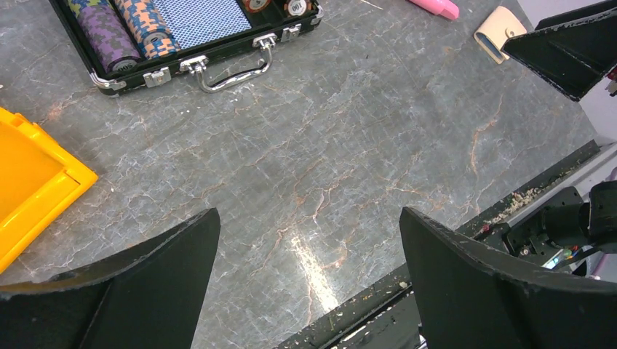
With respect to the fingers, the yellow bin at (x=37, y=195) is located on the left.
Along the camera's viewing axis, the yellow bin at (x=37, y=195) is 11 inches out.
